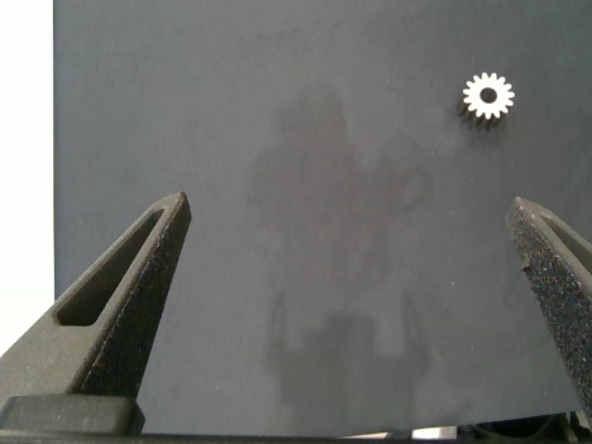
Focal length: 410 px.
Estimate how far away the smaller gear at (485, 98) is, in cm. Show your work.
Physical span ≈ 4.5 cm
Edges: (467, 117), (505, 79)
Apparent span = √((505 - 467)² + (117 - 79)²) = 54 px
Depth = focal length × physical span / apparent span = 410 × 4.5 / 54 = 34.2 cm
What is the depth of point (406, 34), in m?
0.39
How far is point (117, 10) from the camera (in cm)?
41.3
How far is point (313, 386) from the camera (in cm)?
33.8
